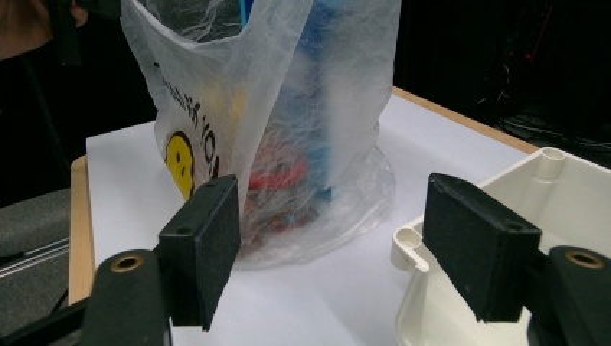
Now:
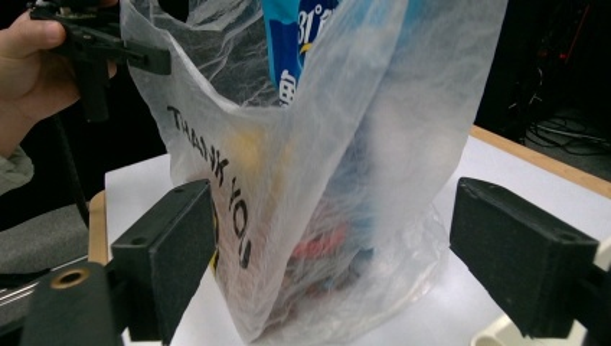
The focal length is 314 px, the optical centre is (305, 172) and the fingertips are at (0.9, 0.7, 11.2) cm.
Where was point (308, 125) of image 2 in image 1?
[262, 44]
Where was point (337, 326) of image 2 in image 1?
[296, 249]
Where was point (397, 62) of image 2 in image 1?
[332, 0]
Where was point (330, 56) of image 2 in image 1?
out of view
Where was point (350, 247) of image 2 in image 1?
[309, 183]
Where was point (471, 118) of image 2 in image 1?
[393, 50]
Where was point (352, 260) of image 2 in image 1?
[311, 197]
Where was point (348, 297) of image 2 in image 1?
[307, 230]
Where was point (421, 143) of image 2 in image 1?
[356, 72]
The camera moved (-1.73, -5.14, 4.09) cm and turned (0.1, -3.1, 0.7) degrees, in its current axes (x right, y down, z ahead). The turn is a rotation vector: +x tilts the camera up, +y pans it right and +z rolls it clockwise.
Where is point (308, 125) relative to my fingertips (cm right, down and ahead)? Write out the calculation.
Same point in image 1: (262, 44)
Lens distortion: small
Without the rotation = (262, 44) rotated by (-0.1, 3.1, -0.7) degrees = (278, 46)
Parallax in y = 46 - 125 = -79 px
Pixels from centre = 46 - 172 = -126 px
Depth = (focal length * move down - pixels from centre * move ahead) / parallax = (314 * (-5.14) - (-126) * 4.09) / (-79) = (-1613.96 - (-515.34)) / (-79) = -1098.62 / (-79) = 13.9 cm
Right of the camera = (x - centre x) * depth / focal length = (308 - 305) * 13.9 / 314 = 0.1 cm
Down from the camera = (y - centre y) * depth / focal length = (125 - 172) * 13.9 / 314 = -2.1 cm
Offset = (right, down, depth) - fingertips = (0.1, -2.1, 13.9) - (0.9, 0.7, 11.2) = (-0.8, -2.8, 2.7) cm
Between the fingers? no
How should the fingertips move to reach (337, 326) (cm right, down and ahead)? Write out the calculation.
Same point in image 1: (296, 249)
Lens distortion: small
Without the rotation = (296, 249) rotated by (-0.1, 3.1, -0.7) degrees = (314, 250)
Parallax in y = 250 - 326 = -76 px
Pixels from centre = 250 - 172 = 78 px
Depth = (focal length * move down - pixels from centre * move ahead) / parallax = (314 * (-5.14) - 78 * 4.09) / (-76) = (-1613.96 - 319.02) / (-76) = -1932.98 / (-76) = 25.4 cm
Right of the camera = (x - centre x) * depth / focal length = (337 - 305) * 25.4 / 314 = 2.6 cm
Down from the camera = (y - centre y) * depth / focal length = (326 - 172) * 25.4 / 314 = 12.5 cm
Offset = (right, down, depth) - fingertips = (2.6, 12.5, 25.4) - (0.9, 0.7, 11.2) = (1.7, 11.8, 14.2) cm
Between the fingers? no
